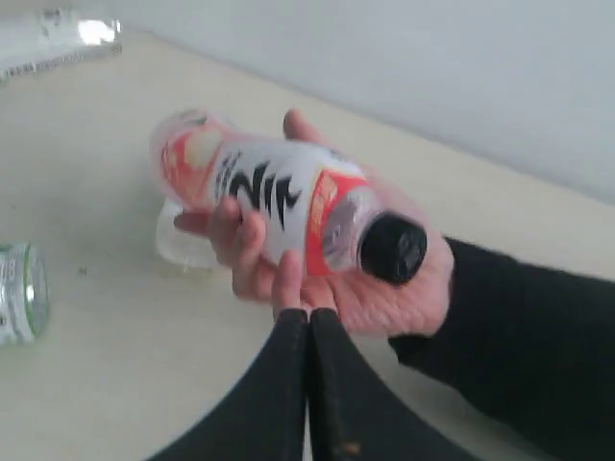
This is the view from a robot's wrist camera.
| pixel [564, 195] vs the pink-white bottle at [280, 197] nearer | The pink-white bottle at [280, 197] |
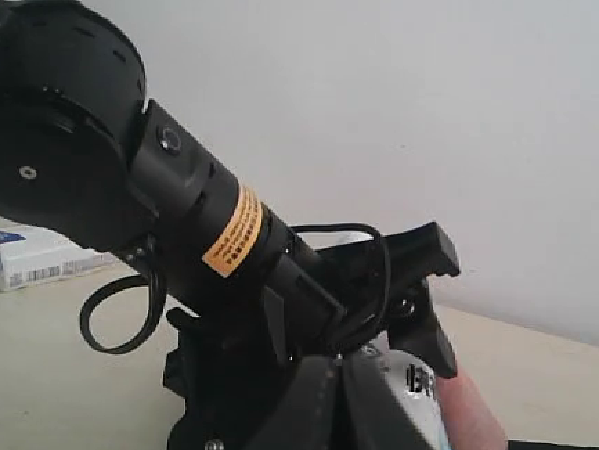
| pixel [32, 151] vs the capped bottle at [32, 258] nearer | Pixel [32, 151] |
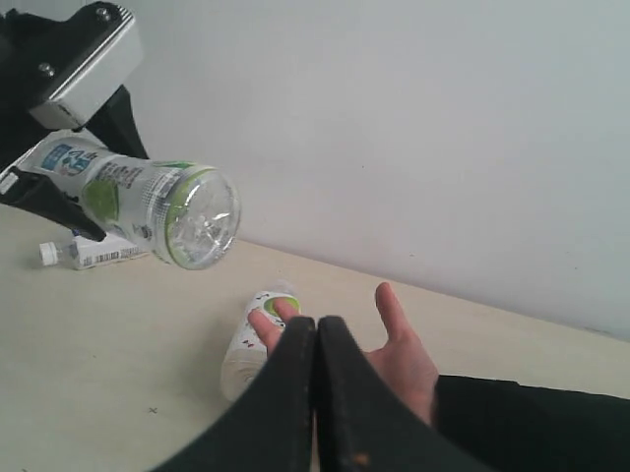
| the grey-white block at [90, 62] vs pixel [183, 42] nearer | The grey-white block at [90, 62] |
